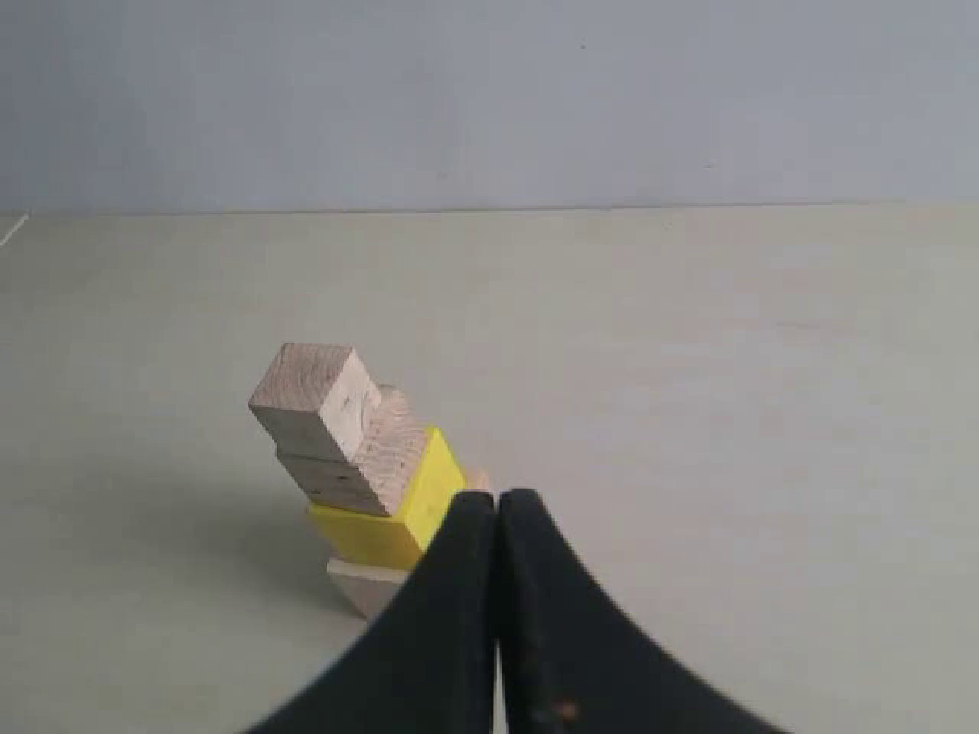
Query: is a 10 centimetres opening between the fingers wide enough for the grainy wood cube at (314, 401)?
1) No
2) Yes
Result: 2
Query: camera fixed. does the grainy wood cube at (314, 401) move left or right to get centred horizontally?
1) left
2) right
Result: 2
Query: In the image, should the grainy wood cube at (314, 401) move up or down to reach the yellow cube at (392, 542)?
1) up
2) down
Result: 2
